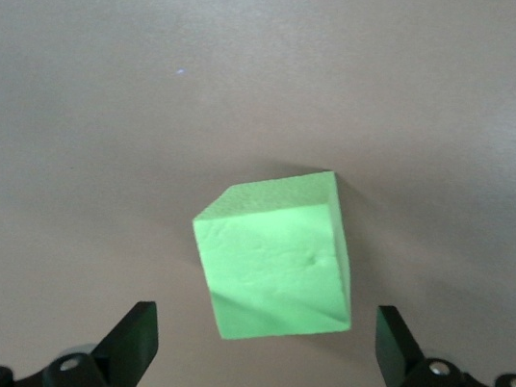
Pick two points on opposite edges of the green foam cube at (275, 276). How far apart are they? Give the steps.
Real span ≈ 8.0 cm
Edge pixels: (261, 181), (284, 335)
Span in pixels = √((284 - 261)² + (335 - 181)²) = 156 px
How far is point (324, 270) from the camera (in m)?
0.160
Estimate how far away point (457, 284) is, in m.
0.213
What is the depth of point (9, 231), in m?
0.249
